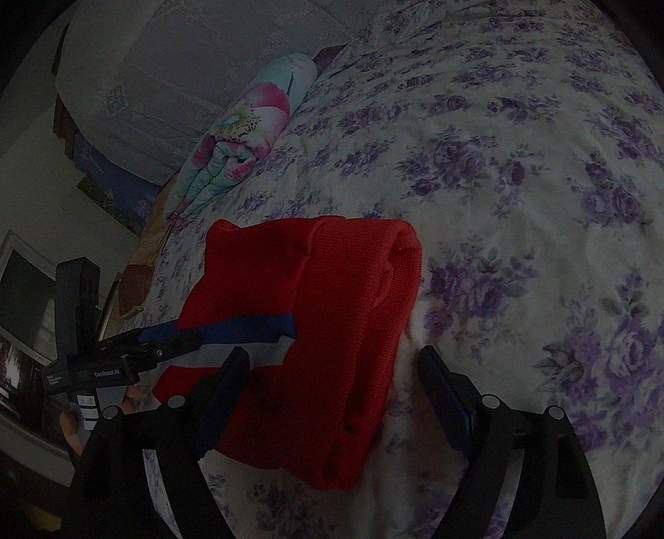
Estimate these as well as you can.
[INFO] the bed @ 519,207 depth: 4.1 inches.
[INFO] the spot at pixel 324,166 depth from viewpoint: 10.1 inches.
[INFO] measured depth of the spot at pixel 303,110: 17.7 inches.
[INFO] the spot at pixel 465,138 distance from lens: 5.8 inches.
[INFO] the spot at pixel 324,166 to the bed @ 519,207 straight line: 8.1 inches.
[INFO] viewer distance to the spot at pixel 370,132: 9.3 inches.
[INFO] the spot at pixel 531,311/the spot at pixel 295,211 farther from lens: The spot at pixel 295,211.
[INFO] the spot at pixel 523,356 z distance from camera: 3.0 inches.
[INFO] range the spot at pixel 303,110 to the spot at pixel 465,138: 16.9 inches.
